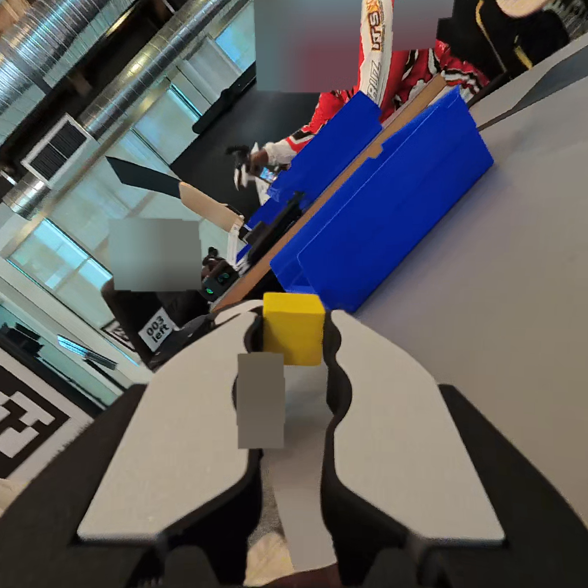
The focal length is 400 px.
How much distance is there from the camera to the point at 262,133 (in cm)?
419.9

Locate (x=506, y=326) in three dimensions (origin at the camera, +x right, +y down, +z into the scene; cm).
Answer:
(13.9, 2.4, 25.8)

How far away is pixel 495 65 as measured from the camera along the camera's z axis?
4.724ft

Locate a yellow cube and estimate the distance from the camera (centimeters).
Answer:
[293, 328], 12.8 centimeters

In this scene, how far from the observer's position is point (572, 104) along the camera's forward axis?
48.1cm

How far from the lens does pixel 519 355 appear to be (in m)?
0.23

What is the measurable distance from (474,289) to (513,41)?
142.9 centimetres

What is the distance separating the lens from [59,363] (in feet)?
14.75

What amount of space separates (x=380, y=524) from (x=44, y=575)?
0.05m

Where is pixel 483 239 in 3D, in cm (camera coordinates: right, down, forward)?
(17.8, -4.7, 38.2)

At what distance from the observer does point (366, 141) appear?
102.8 cm

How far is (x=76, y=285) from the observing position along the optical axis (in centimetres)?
493.6

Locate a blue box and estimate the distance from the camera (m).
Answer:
[390,211], 0.490 m

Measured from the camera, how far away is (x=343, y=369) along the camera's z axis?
96mm
